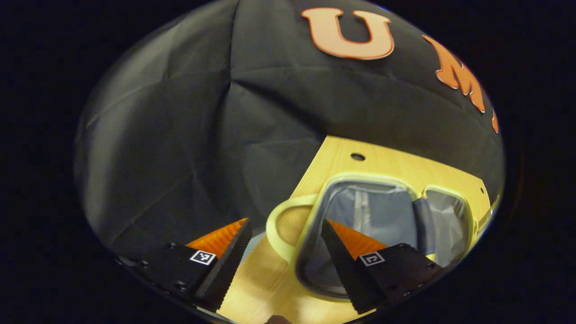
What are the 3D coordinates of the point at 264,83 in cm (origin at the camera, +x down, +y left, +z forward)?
(-36.3, 8.7, 48.3)

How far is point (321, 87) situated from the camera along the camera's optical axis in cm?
42.7

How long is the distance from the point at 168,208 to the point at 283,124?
2.128 ft

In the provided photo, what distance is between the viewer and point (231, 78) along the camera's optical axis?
0.495 meters

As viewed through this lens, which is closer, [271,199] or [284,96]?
[284,96]

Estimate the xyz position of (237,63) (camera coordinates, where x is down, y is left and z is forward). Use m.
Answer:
(-0.484, 0.208, 0.437)

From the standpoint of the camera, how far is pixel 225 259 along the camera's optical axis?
0.223 ft

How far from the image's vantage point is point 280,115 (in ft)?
1.837

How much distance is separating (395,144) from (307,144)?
38.7 centimetres

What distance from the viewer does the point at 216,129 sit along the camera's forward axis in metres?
0.536

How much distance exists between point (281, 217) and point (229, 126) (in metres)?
0.515

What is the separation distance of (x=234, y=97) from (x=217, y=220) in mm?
699

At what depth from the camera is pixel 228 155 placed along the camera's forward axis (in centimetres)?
62.4

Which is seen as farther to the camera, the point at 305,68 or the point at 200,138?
the point at 200,138

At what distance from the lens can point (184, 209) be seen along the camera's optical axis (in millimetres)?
501

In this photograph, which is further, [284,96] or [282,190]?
[282,190]

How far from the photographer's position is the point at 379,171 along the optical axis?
40.4 centimetres

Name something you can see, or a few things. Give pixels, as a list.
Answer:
- suitcase [382, 225]
- wooden table [270, 279]
- pale yellow-green handle [278, 229]
